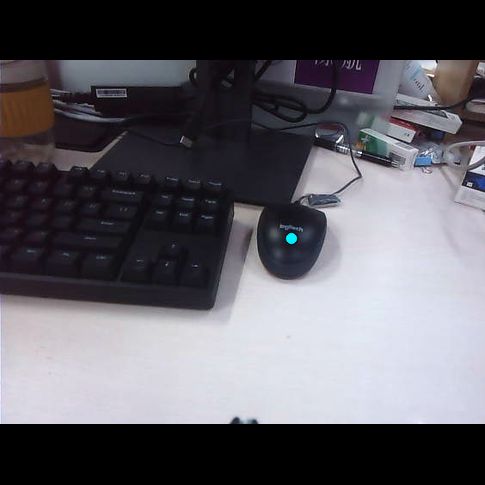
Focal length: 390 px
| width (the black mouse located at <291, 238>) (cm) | 5.9 |
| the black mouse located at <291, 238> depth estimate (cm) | 32.4 |
